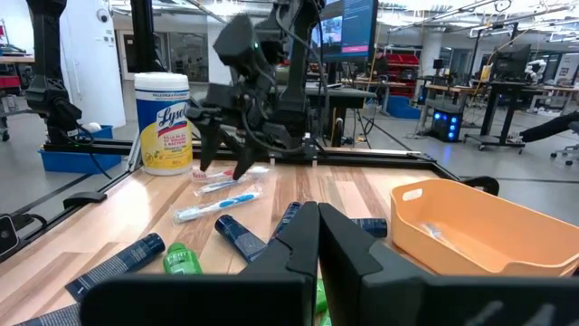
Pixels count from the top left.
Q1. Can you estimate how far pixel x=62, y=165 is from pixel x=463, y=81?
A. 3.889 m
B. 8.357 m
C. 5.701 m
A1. C. 5.701 m

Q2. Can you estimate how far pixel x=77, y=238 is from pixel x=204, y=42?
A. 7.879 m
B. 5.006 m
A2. B. 5.006 m

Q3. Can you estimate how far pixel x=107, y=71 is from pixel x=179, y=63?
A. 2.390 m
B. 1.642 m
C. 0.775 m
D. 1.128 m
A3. B. 1.642 m

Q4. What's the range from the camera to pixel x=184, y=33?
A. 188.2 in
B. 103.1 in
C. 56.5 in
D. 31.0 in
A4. A. 188.2 in

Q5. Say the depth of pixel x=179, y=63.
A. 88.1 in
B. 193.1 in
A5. B. 193.1 in

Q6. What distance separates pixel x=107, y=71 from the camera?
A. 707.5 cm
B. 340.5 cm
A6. B. 340.5 cm

